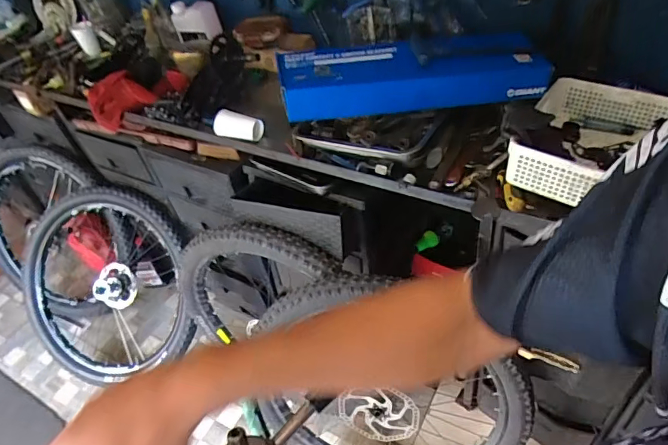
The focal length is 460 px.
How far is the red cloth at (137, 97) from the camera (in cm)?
129.7
